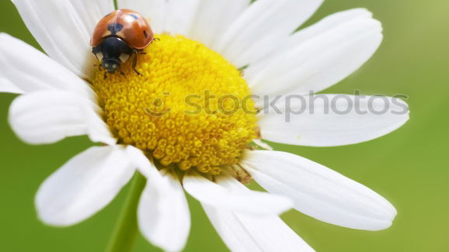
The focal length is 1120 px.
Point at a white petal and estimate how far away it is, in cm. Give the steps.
Pixel: (319, 190)
Opposite edges: (245, 157), (391, 222)
Apparent span = √((391 - 245)² + (222 - 157)²) = 160 px
True span ≈ 1.6 cm
Distance = focal length × true span / apparent span = 1120 × 1.6 / 160 = 11.2 cm
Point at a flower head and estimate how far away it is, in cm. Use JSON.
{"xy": [182, 85], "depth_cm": 10.9}
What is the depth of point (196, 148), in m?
0.106
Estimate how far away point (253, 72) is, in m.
0.123
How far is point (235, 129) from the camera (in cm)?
11.1
